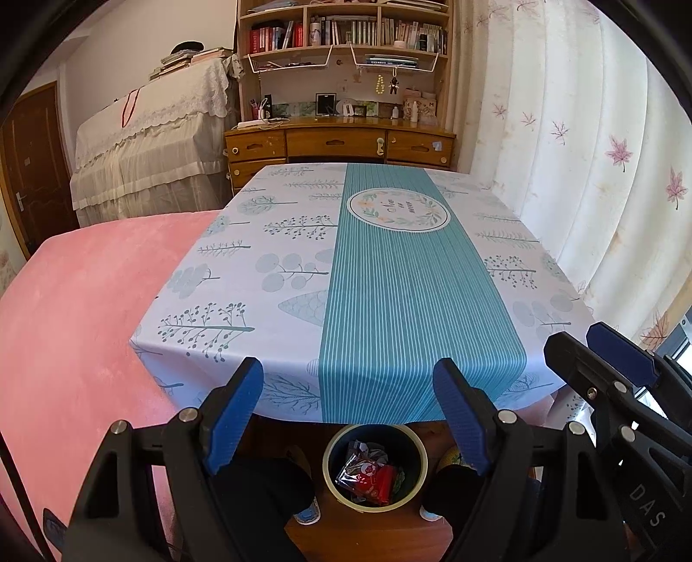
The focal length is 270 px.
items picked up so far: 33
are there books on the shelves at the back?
yes, there are
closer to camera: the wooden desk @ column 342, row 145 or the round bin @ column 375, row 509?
round bin
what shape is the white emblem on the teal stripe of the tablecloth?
an oval
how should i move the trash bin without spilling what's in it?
hold it by the rim on both sides and keep it upright as you lift it.
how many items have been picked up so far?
33 items
